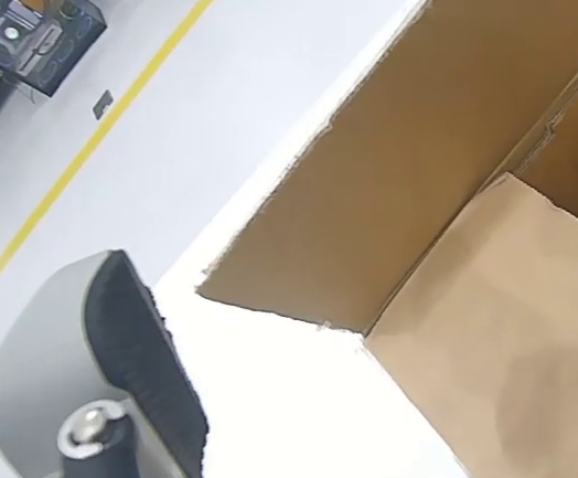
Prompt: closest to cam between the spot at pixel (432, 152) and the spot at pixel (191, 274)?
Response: the spot at pixel (432, 152)

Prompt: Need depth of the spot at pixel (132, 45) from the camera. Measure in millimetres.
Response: 2476 millimetres

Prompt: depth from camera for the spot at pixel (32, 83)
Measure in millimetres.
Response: 2783 millimetres

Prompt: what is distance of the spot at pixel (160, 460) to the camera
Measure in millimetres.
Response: 87 millimetres

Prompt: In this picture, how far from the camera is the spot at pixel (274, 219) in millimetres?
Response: 208 millimetres

